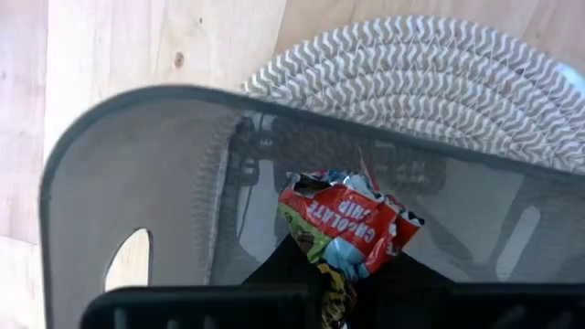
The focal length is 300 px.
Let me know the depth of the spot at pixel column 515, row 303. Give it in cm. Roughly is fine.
Somewhere near 4 centimetres.

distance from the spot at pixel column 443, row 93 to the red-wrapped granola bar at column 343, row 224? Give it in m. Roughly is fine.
Straight line: 0.07 metres.

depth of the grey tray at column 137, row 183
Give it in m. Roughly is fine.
Roughly 0.14 metres from the viewpoint.

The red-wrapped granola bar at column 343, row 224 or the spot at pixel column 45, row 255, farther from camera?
The spot at pixel column 45, row 255, I'd say.

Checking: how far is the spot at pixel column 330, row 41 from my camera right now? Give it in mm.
Roughly 111 millimetres.

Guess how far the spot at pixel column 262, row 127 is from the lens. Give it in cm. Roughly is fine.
The depth is 13 centimetres.

